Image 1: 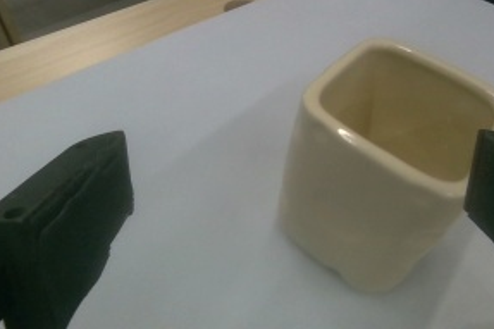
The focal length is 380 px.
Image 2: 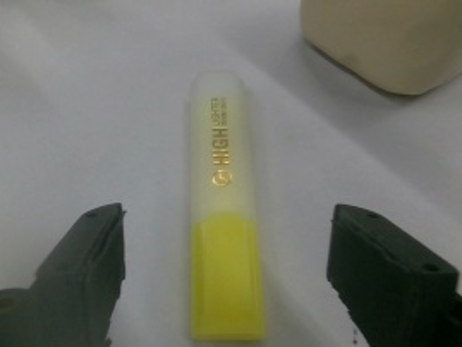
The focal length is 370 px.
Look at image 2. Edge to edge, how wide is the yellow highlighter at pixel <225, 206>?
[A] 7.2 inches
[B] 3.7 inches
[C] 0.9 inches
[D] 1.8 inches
[C]
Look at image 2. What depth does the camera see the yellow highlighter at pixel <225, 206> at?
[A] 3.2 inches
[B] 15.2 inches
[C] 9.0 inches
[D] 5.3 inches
[D]
